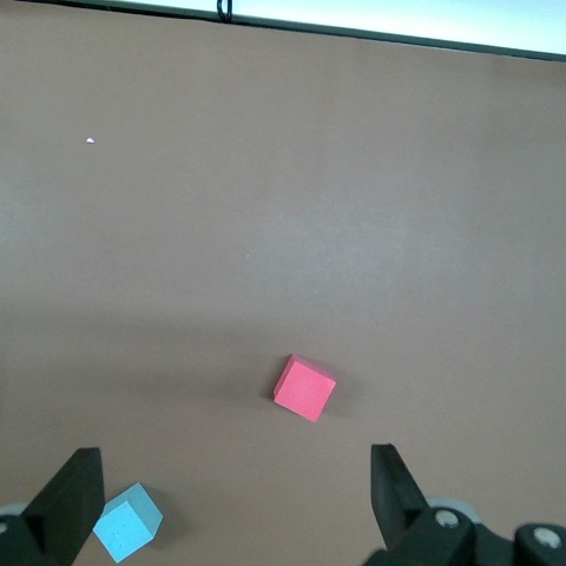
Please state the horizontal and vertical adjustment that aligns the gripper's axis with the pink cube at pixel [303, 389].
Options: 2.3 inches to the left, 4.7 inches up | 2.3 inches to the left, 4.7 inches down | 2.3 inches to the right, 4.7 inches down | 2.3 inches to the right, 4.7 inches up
2.3 inches to the right, 4.7 inches down
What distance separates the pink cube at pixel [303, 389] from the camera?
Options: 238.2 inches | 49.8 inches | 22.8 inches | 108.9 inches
22.8 inches
